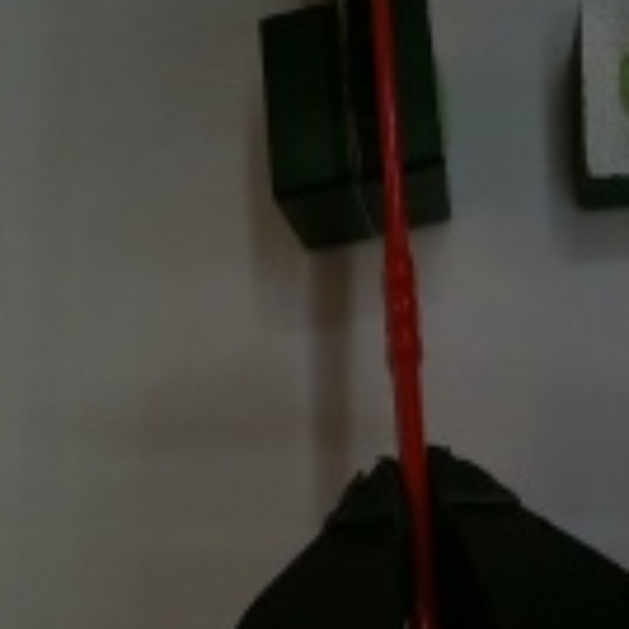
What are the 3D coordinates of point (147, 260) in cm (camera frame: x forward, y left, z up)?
(23.2, 5.0, 1.2)

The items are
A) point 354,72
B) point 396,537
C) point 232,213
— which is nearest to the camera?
point 396,537

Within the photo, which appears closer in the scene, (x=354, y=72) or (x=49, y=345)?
(x=354, y=72)

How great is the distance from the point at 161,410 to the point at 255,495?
0.035 meters

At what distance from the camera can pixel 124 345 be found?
229mm

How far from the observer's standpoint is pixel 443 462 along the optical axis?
120 mm

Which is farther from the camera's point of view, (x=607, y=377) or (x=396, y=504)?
(x=607, y=377)

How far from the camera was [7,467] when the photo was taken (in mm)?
232

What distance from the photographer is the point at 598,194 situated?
19.2cm

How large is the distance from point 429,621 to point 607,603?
37 millimetres

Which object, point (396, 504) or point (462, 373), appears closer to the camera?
point (396, 504)

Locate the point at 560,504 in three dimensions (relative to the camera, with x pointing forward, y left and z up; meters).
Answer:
(0.193, -0.067, -0.039)

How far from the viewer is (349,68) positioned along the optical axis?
0.597 feet

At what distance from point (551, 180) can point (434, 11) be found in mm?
53

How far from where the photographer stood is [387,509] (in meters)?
0.106

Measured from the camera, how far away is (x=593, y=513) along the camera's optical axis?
0.626 ft

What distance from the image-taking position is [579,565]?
3.39 inches

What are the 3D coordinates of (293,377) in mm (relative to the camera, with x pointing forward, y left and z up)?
(216, 6, -14)

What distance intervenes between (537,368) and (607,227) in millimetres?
36

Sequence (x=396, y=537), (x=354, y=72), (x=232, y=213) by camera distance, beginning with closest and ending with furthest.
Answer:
(x=396, y=537)
(x=354, y=72)
(x=232, y=213)

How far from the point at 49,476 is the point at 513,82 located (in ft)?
0.539

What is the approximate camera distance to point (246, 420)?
0.217m

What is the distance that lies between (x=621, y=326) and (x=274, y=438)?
10.1cm
